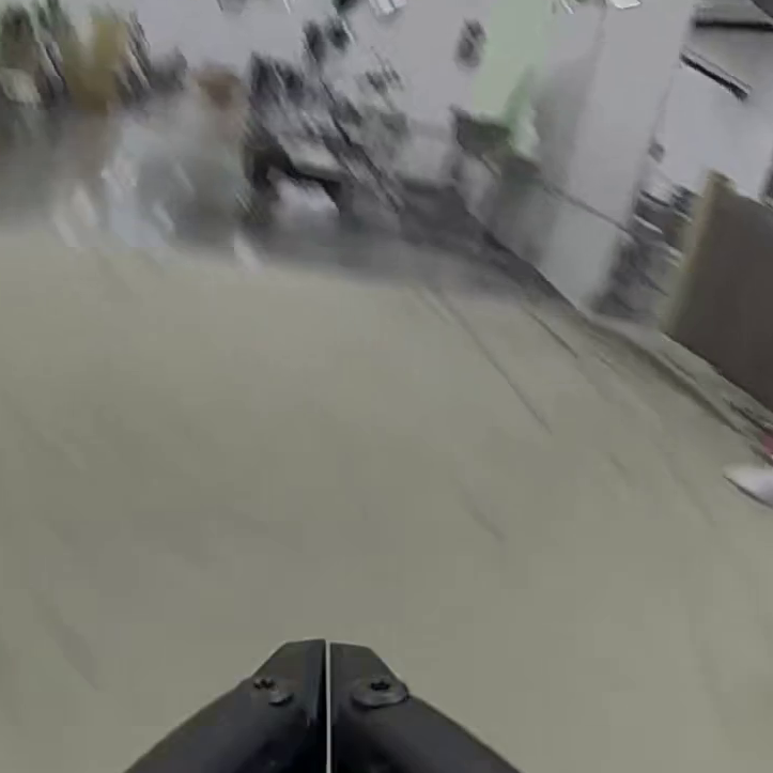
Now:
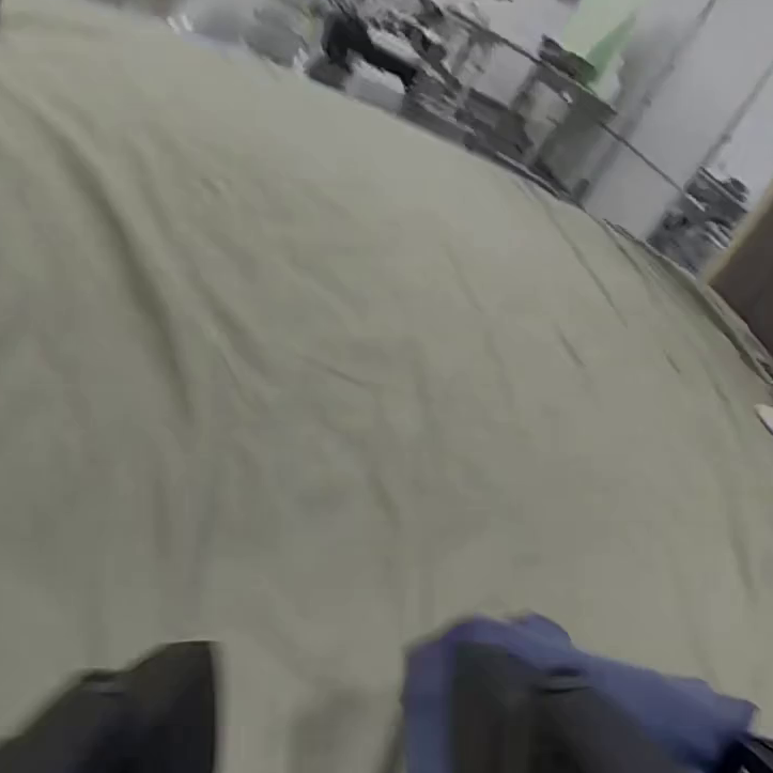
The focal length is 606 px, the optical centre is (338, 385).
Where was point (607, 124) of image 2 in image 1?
[537, 179]
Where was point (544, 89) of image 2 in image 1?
[469, 161]
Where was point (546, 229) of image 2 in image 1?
[464, 352]
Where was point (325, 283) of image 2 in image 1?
[175, 548]
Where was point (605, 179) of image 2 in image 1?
[551, 235]
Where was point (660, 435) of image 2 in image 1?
[598, 581]
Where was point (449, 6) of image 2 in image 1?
[359, 101]
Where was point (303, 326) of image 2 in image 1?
[144, 616]
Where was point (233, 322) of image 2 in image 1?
[68, 635]
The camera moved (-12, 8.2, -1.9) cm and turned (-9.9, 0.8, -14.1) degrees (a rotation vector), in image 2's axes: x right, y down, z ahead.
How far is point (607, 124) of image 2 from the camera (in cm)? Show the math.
Match in image 1: (537, 179)
Lens distortion: too large to triangulate
Depth by eye: about 338.7 cm
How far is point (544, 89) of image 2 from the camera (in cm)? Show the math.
Match in image 1: (469, 161)
Lens distortion: too large to triangulate
Depth by eye: about 409.1 cm
